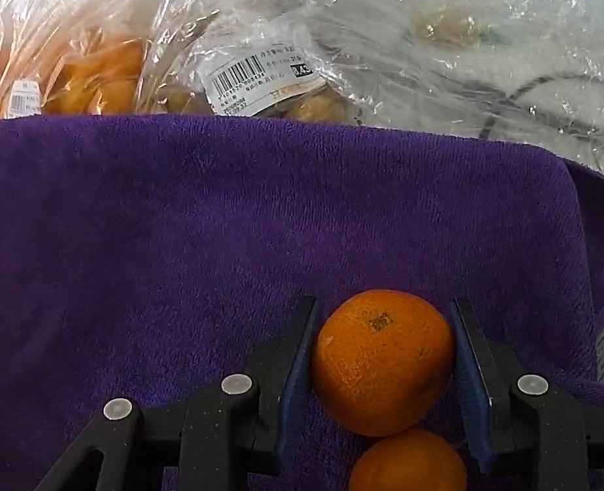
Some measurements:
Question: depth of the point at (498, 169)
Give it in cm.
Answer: Roughly 12.2 cm.

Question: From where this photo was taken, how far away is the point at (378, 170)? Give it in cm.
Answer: 13.9 cm or so.

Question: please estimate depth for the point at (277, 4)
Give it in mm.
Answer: Approximately 168 mm.

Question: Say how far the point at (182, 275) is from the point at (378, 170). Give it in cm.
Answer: Best guess: 8.6 cm.

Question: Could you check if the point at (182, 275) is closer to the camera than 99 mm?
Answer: no

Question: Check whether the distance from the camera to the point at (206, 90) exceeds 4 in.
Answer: yes

